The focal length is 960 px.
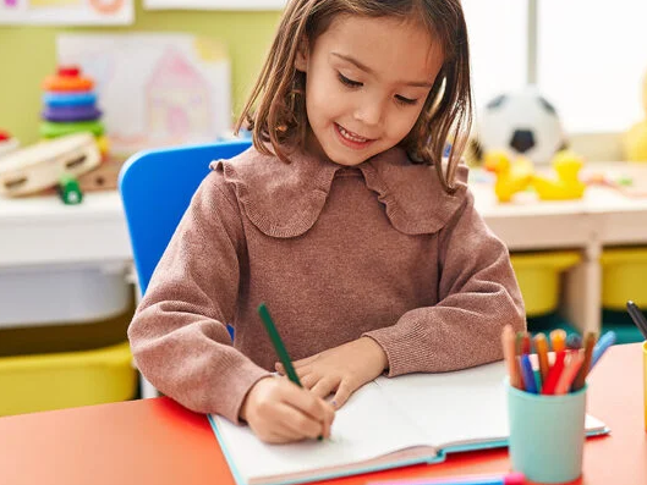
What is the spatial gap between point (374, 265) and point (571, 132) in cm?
155

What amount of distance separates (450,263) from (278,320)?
20 centimetres

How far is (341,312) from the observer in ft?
3.44

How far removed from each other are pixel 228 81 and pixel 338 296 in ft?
4.13

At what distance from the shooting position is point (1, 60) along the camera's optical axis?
2155 millimetres

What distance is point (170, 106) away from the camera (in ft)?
7.24

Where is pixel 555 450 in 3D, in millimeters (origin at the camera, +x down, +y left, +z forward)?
(151, -168, 692)

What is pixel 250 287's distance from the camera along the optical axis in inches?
41.0

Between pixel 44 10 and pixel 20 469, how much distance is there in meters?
1.59

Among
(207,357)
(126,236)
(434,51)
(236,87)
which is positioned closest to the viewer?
(207,357)

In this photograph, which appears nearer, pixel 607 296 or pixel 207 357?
pixel 207 357

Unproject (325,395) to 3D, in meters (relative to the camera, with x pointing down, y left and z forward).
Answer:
(0.13, 0.00, 0.85)

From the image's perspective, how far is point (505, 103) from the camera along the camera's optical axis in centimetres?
227

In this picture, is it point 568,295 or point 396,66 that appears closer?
point 396,66

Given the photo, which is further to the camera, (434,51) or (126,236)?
(126,236)

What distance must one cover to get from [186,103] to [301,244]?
4.08 feet

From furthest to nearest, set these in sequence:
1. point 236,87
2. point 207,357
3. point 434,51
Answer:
point 236,87, point 434,51, point 207,357

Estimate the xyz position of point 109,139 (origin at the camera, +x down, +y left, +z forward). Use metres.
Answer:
(-0.23, 0.48, 2.20)

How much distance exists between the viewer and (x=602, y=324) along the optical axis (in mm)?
2095

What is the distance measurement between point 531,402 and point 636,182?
1534mm

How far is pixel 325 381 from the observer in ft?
2.80

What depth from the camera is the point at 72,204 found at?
1.89 m

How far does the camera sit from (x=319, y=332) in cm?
104
